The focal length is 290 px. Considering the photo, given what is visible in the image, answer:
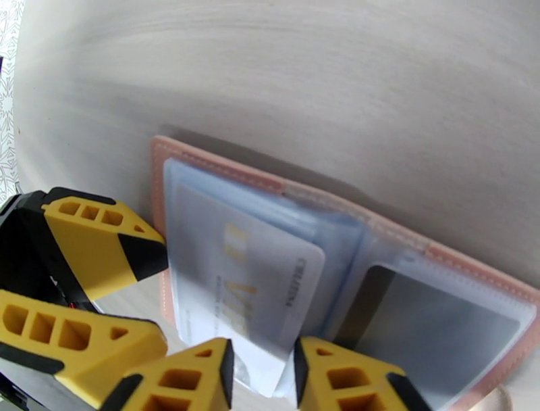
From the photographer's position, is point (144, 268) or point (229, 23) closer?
point (229, 23)

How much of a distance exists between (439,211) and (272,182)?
46 mm

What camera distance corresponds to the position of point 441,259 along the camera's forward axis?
61 millimetres

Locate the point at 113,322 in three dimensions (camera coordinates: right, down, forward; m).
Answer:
(-0.046, 0.034, 0.070)

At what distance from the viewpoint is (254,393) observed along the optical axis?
0.135 meters

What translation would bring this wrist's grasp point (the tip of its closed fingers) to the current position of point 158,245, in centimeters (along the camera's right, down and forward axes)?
(-4.8, -3.4, 2.2)

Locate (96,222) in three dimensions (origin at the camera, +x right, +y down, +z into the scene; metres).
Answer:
(-0.073, 0.006, 0.104)

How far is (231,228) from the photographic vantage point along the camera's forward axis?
0.270 feet

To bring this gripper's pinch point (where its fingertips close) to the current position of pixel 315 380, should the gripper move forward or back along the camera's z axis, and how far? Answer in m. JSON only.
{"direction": "back", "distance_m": 0.027}

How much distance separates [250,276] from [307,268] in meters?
0.020

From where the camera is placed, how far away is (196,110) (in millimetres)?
91

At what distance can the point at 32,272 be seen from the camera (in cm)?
10.0

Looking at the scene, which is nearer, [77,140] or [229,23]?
[229,23]

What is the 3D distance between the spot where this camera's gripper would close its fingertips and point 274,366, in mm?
9

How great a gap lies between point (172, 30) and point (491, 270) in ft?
0.424

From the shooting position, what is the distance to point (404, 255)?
0.065 meters

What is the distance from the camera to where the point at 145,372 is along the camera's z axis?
0.063 m

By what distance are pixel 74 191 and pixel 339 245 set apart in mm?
123

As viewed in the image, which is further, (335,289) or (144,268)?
(144,268)

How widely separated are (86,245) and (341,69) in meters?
0.118

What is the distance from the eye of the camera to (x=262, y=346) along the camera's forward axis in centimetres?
9.1

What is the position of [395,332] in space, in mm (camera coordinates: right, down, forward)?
(36, 35, 70)

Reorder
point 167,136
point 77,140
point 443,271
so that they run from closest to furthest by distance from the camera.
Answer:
point 443,271
point 167,136
point 77,140

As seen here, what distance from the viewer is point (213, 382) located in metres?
0.062

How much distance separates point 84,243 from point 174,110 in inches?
2.74

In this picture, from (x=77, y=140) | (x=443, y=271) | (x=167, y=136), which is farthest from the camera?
(x=77, y=140)

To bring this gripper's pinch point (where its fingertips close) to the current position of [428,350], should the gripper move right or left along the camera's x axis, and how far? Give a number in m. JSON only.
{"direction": "right", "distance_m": 0.046}
